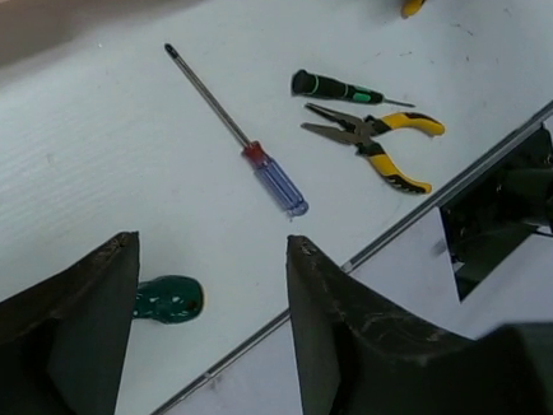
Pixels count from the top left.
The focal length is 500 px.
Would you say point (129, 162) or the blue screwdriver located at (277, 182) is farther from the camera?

The blue screwdriver located at (277, 182).

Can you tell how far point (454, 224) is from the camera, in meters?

About 0.546m.

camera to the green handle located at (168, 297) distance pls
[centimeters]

About 34.3cm.

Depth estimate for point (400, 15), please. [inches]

About 18.6in.

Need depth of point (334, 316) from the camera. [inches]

About 3.4in.

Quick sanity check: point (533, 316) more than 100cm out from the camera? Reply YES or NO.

NO.

